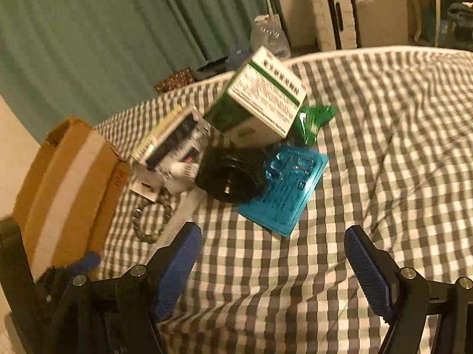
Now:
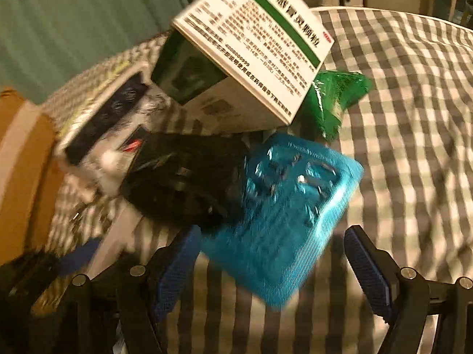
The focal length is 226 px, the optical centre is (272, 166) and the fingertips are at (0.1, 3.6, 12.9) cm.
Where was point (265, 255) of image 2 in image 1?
[278, 207]
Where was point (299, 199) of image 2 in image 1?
[294, 177]
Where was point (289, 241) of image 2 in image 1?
[291, 198]
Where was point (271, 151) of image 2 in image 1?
[278, 155]
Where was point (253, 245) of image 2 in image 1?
[271, 203]
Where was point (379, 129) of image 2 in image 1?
[342, 136]
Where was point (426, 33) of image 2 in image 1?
[378, 65]
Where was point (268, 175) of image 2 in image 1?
[277, 167]
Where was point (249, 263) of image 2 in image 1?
[269, 212]
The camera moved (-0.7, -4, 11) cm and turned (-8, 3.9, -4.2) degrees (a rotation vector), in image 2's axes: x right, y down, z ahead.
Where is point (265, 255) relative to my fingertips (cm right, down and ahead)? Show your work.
Same point in image 1: (278, 207)
Lens distortion: small
Without the rotation = (278, 207) rotated by (8, -3.9, 4.2) degrees = (261, 175)
Disparity in y = 175 - 255 = -80 px
Pixels from centre = 175 - 166 = 9 px
Depth = (focal length · move down - pixels from centre · move ahead) / disparity = (226 · (-4) - 9 · 11) / (-80) = (-904 - 99) / (-80) = -1003 / (-80) = 12.5 cm
Right of the camera ≈ -0.4 cm
Down from the camera ≈ 5.2 cm
From the fingertips = (right, down, depth) - fingertips = (-0.4, 5.2, 12.5) - (0.1, 3.6, 12.9) = (-0.5, 1.6, -0.4) cm
Would the fingertips close on that exact spot? maybe
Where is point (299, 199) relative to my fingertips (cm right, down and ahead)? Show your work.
Same point in image 1: (294, 177)
Lens distortion: small
Without the rotation = (294, 177) rotated by (8, -3.9, 4.2) degrees = (279, 146)
Disparity in y = 146 - 199 = -53 px
Pixels from centre = 146 - 166 = -20 px
Depth = (focal length · move down - pixels from centre · move ahead) / disparity = (226 · (-4) - (-20) · 11) / (-53) = (-904 - (-220)) / (-53) = -684 / (-53) = 12.9 cm
Right of the camera = (x - centre x) · depth / focal length = (299 - 272) · 12.9 / 226 = 1.5 cm
Down from the camera = (y - centre y) · depth / focal length = (199 - 166) · 12.9 / 226 = 1.9 cm
From the fingertips = (right, down, depth) - fingertips = (1.5, 1.9, 12.9) - (0.1, 3.6, 12.9) = (1.4, -1.7, 0.0) cm
Would the fingertips close on that exact spot? maybe
